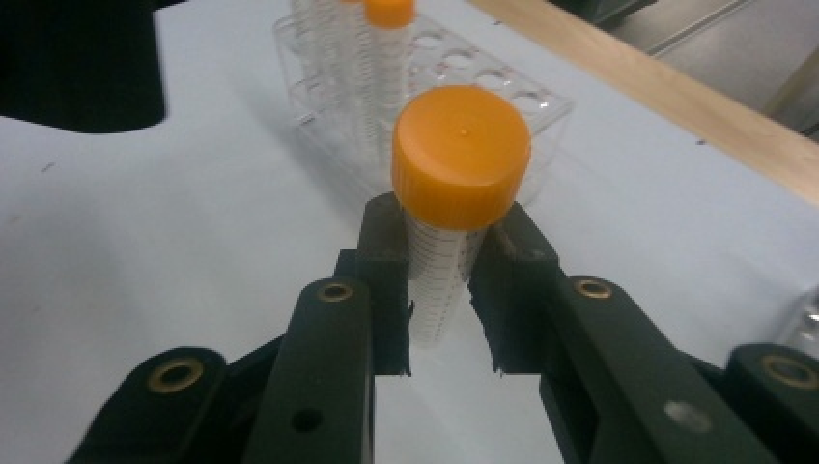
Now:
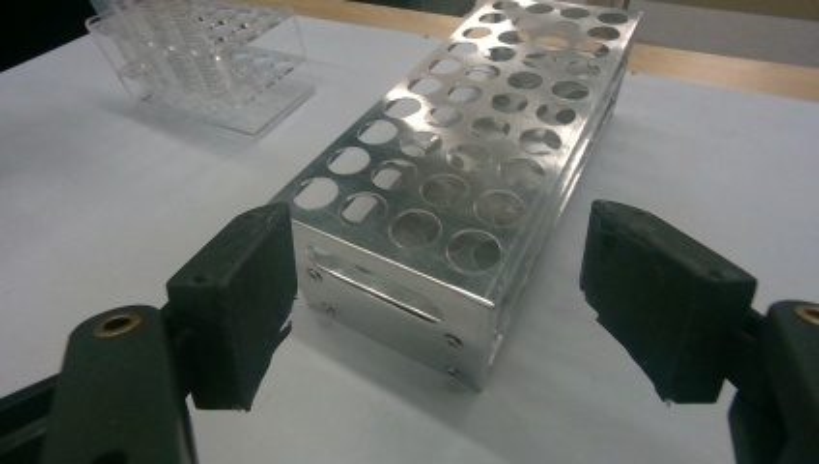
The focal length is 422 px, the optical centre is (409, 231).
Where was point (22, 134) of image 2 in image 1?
[157, 128]
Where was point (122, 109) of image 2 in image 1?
[277, 126]
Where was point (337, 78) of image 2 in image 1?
[567, 179]
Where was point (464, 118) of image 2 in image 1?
out of view
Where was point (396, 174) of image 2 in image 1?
out of view
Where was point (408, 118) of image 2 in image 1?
out of view
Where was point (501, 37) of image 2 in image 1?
out of view
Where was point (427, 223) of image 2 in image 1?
out of view
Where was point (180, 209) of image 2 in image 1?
hidden
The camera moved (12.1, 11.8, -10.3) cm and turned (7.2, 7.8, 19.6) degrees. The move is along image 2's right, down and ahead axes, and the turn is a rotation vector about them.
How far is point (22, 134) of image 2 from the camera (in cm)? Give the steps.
In image 1: (157, 128)
Lens distortion: small
Without the rotation = (157, 128) rotated by (-7.2, -7.8, -19.6) degrees = (62, 282)
Shift in y = 282 − 134 = 148 px
Pixels from centre = 282 − 231 = 51 px
Depth = (focal length × move down − pixels from centre × move ahead) ÷ shift = (422 × 11.8 − 51 × (-10.3)) ÷ 148 = (4979.6 − (-525.3)) ÷ 148 = 5504.9 ÷ 148 = 37.2 cm
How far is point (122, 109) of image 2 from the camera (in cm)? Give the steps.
In image 1: (277, 126)
Lens distortion: small
Without the rotation = (277, 126) rotated by (-7.2, -7.8, -19.6) degrees = (194, 237)
Shift in y = 237 − 109 = 128 px
Pixels from centre = 237 − 231 = 6 px
Depth = (focal length × move down − pixels from centre × move ahead) ÷ shift = (422 × 11.8 − 6 × (-10.3)) ÷ 128 = (4979.6 − (-61.8)) ÷ 128 = 5041.4 ÷ 128 = 39.4 cm
